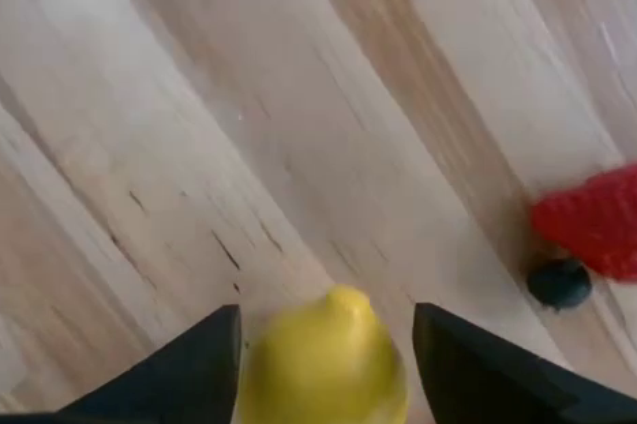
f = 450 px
To slip past the strawberry at column 624, row 217 without contact, should the gripper travel along the right or left part of the frame?
A. right B. left

B.

With the picture turned half a revolution, where would the dark berry lie relative to the gripper, right or left?
A. right B. left

B.

Suppose the frame were flipped horizontally; would the strawberry at column 624, row 217 then be rightward of the yellow lemon?
A. no B. yes

A.

If I tell someone standing where the camera is to look left of the yellow lemon to find the dark berry, is that correct advice?
A. yes B. no

B.

